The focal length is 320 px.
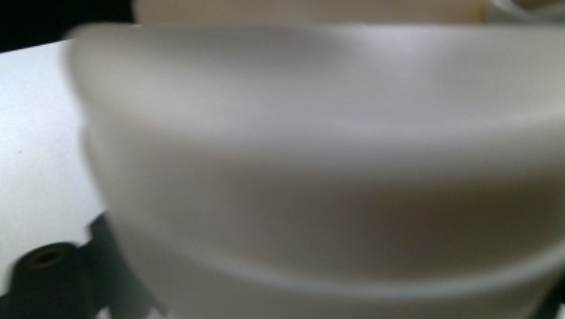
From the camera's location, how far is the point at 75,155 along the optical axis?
0.673 feet

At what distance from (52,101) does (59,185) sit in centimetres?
11.6

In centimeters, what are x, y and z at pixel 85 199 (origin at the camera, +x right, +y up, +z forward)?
(-10.8, -2.2, 17.4)

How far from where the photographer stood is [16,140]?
0.709 ft

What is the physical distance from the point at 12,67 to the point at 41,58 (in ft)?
0.093

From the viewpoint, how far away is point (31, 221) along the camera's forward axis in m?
0.162

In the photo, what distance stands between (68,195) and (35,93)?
0.153 m

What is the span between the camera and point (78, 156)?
0.670 feet

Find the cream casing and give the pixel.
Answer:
(331,173)

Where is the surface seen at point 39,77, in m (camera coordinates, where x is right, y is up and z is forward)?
(-0.228, 0.078, 0.298)

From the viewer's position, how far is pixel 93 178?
0.618 ft

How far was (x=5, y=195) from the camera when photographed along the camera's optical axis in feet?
0.578

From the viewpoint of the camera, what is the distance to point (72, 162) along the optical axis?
0.200m

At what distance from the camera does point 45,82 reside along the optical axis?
0.287 m
